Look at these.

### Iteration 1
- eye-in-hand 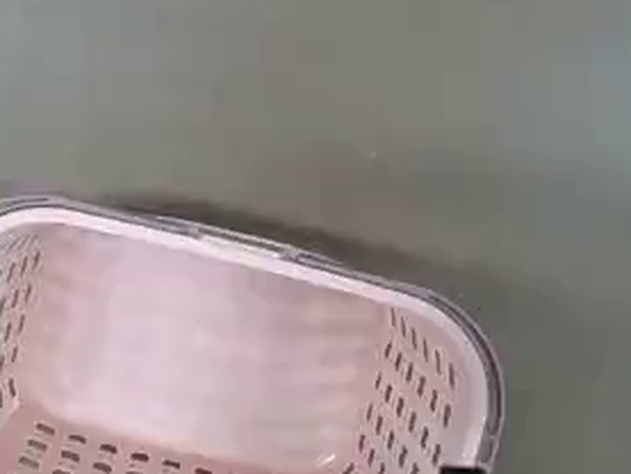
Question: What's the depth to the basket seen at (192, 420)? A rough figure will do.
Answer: 612mm


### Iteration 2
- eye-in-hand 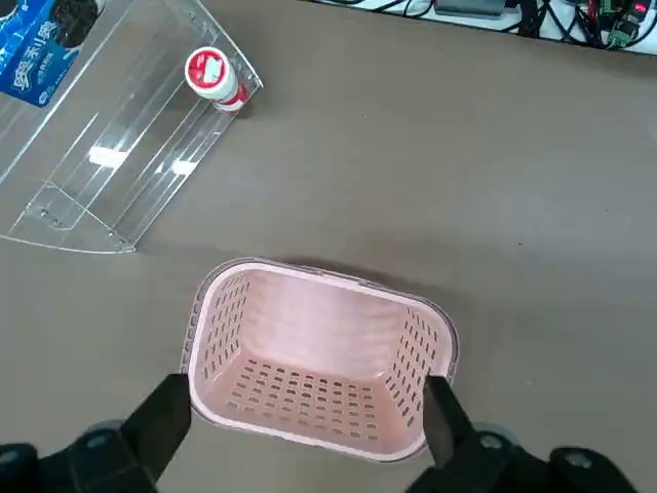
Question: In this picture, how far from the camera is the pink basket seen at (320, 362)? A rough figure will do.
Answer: 613mm

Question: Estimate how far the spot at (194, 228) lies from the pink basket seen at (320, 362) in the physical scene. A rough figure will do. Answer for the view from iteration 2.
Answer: 280mm

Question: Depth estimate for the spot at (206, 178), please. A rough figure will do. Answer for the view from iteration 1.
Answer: 599mm

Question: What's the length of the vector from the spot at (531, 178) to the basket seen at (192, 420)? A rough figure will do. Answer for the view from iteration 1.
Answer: 286mm

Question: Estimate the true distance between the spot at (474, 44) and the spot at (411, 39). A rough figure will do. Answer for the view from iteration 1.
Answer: 43mm

